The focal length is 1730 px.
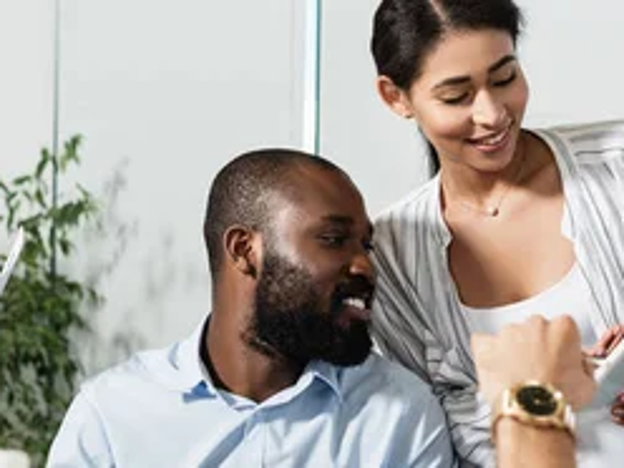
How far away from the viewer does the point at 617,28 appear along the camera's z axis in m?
3.26

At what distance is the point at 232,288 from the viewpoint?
7.16 feet

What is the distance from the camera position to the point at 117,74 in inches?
180

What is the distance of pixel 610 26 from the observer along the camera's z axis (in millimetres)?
3287

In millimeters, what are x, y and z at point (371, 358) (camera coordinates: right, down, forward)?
(75, 158, 2203)

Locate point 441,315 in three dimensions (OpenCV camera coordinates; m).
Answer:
(0.16, 0.10, 2.14)

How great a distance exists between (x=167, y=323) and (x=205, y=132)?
534 mm

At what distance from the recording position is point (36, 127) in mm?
4735

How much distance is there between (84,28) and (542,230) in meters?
2.70

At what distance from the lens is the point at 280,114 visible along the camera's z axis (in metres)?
4.25

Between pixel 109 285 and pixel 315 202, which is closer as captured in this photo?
pixel 315 202

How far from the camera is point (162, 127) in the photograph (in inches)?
177

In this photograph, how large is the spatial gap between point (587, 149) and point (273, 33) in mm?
2313

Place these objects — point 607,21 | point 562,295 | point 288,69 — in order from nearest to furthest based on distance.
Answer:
point 562,295 → point 607,21 → point 288,69

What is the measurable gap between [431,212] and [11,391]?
8.11 ft

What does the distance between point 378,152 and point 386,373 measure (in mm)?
1592

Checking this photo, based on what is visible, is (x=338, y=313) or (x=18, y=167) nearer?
(x=338, y=313)

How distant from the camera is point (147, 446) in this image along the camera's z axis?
6.98 ft

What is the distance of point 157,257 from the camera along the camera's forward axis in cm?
452

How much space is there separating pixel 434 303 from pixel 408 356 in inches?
3.9

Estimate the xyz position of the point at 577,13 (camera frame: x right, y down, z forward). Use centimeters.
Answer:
(51, -43, 337)

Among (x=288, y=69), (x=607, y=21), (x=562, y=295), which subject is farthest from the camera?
(x=288, y=69)

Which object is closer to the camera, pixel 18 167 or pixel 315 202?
pixel 315 202
